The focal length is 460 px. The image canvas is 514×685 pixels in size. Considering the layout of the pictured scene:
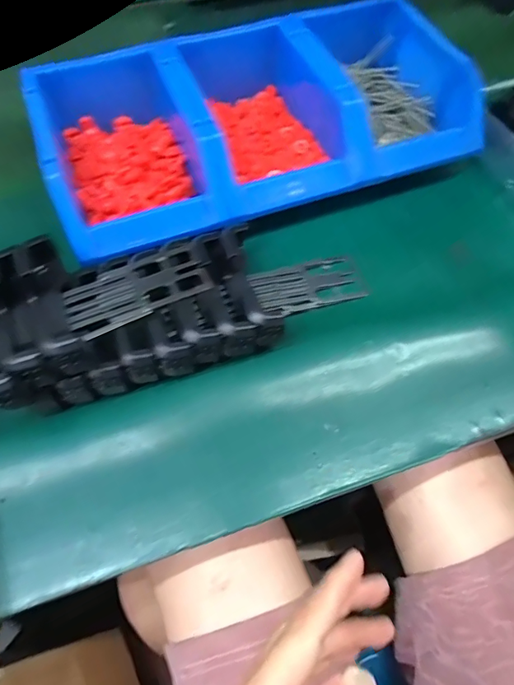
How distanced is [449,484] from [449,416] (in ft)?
0.305

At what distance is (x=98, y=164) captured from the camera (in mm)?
409

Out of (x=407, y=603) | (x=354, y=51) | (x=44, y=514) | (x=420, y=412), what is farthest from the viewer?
(x=354, y=51)

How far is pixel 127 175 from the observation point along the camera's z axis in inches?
15.67

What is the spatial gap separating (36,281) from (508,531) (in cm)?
40.8

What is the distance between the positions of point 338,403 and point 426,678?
0.904 feet

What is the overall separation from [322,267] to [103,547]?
0.264m

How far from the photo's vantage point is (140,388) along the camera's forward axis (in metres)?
0.331

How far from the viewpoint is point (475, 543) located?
1.220ft

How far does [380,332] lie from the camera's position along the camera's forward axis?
0.363 meters

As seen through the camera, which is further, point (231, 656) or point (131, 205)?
point (131, 205)

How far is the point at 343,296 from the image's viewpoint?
377mm

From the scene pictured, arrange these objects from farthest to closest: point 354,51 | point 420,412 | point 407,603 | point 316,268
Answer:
point 354,51
point 407,603
point 316,268
point 420,412

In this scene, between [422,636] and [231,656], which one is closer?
[231,656]

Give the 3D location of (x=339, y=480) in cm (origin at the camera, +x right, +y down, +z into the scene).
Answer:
(5.6, 9.4, 31.5)

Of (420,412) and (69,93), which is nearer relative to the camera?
(420,412)

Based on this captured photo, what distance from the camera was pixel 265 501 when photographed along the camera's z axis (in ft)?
1.018

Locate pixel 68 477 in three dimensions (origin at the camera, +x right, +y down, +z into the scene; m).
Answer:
(-0.125, 0.090, 0.307)

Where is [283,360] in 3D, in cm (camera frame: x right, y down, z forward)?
(2.0, 1.3, 34.8)

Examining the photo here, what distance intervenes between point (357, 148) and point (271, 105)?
5.38 inches

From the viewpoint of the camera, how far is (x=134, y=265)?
33.6 centimetres

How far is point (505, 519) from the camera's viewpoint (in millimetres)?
378

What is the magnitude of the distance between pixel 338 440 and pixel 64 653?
381 millimetres
